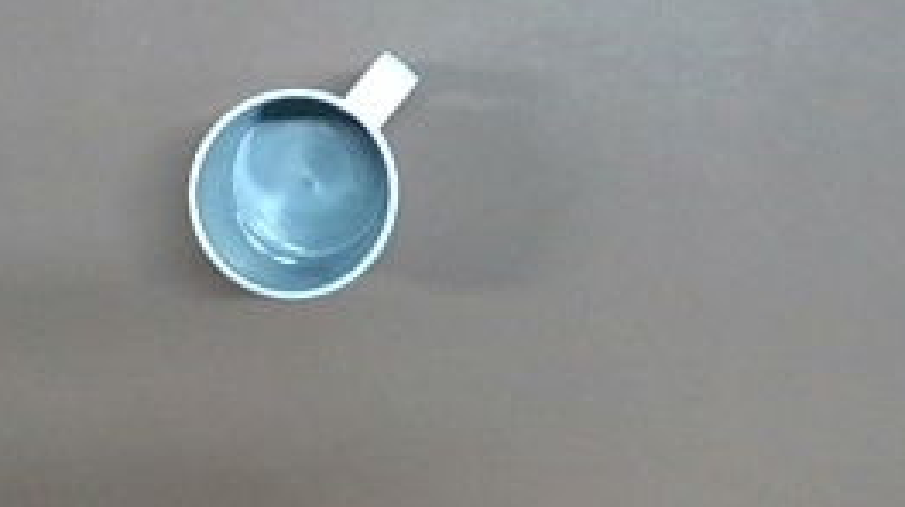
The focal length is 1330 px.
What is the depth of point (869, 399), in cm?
62.7
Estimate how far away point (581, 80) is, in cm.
60.5
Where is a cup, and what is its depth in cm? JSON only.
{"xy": [293, 179], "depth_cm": 60.9}
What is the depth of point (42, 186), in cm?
62.1
